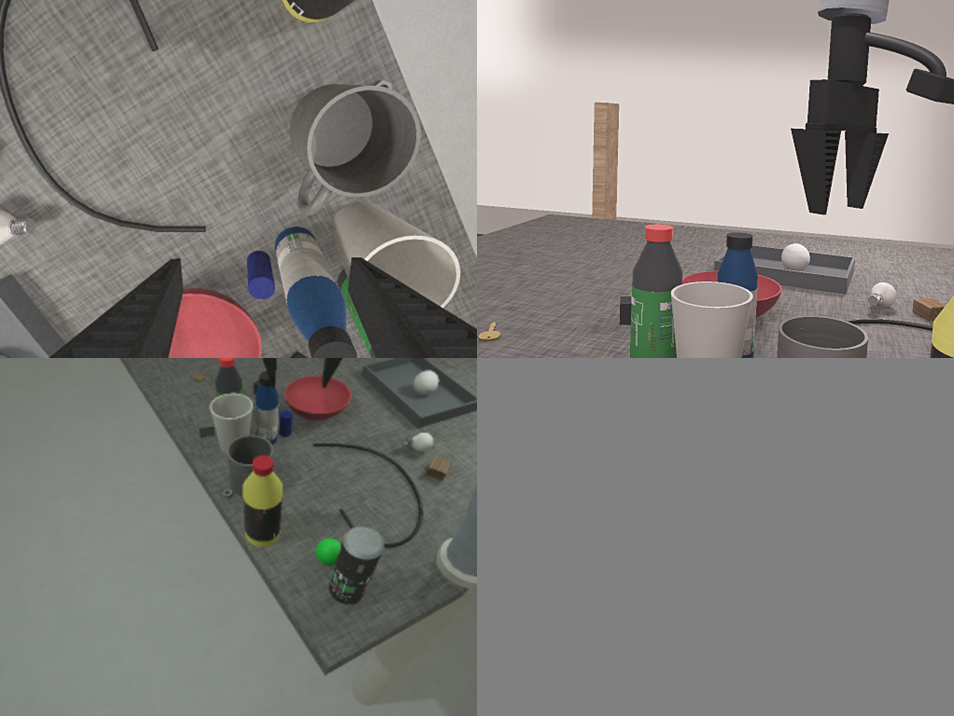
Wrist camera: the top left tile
Operator: Give the range difference of the bowl seen at (214,327) relative to the mug seen at (353,141). Say it as you would aloud.
Robot: seven centimetres
Operator: Along the viewing direction, how far away is the cylinder seen at (260,275)? Say it as you would aloud.
Robot: thirty centimetres
Operator: Is the distance from the camera to the bulb seen at (14,226) greater than the distance to the bottle seen at (313,295)? Return a boolean.
Robot: true
Operator: How far is the cylinder seen at (260,275) to the bulb seen at (14,226)? Say it as you would aloud.
Robot: twenty-five centimetres
Operator: Compute the norm of the vector from the bowl seen at (214,327) to the mug seen at (353,141). Say it as you would aloud.
Robot: twenty-seven centimetres
